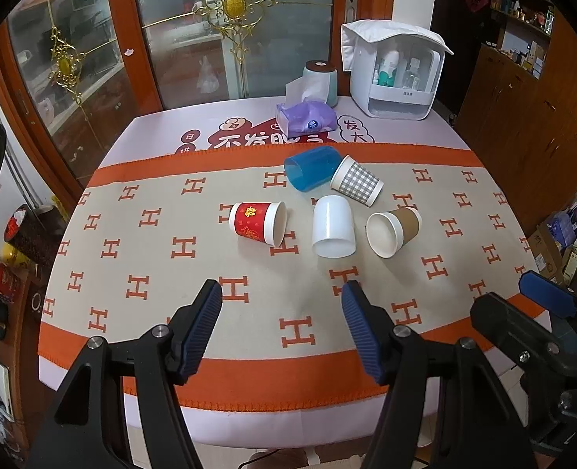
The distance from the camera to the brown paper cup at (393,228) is 344 millimetres.
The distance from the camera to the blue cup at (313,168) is 441 millimetres.
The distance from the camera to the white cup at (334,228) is 357 millimetres.
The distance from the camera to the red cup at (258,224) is 362 millimetres.
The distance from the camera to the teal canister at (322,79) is 502 millimetres.
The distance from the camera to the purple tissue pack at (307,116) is 547 millimetres.
